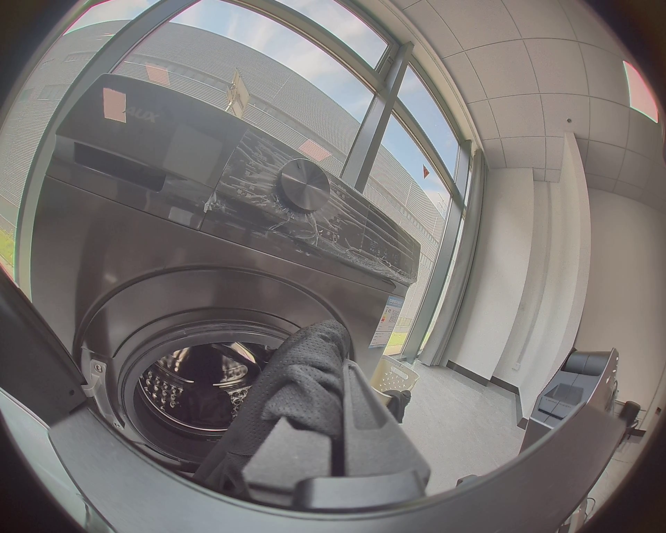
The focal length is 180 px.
[INFO] distance between pixel 440,187 and pixel 432,230 (m): 0.49
[INFO] pixel 384,229 depth from viewpoint (m): 0.29
[INFO] pixel 442,137 depth value (m): 1.51
